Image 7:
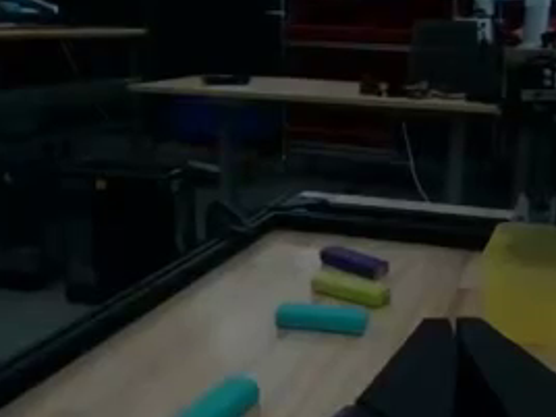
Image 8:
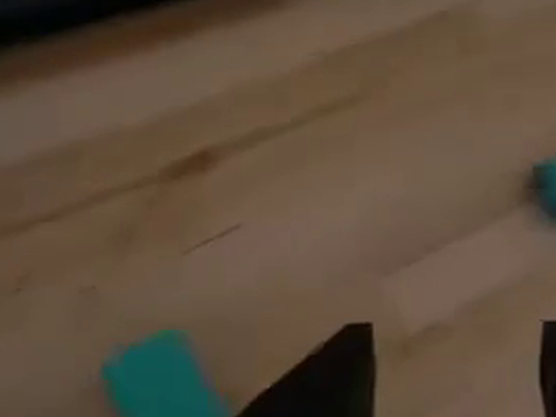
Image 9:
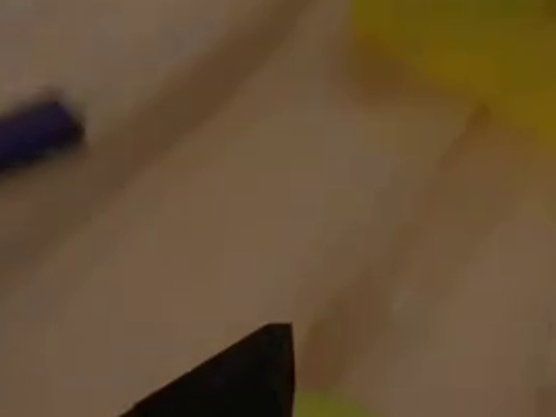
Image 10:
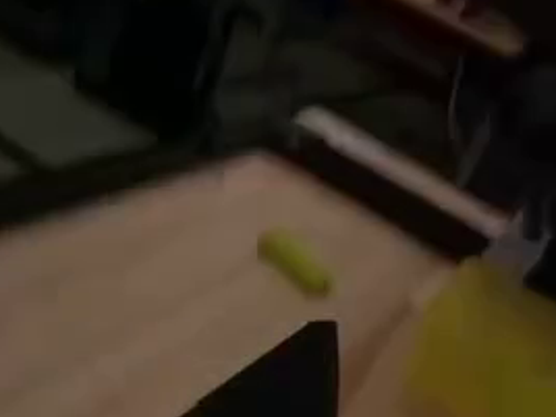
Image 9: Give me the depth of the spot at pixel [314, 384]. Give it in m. 0.27
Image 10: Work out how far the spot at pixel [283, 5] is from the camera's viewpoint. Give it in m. 3.44
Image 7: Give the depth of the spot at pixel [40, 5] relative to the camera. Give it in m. 4.22
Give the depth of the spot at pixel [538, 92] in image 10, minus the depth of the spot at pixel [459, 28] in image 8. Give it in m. 0.07
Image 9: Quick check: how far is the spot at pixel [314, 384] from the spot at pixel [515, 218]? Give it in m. 0.14
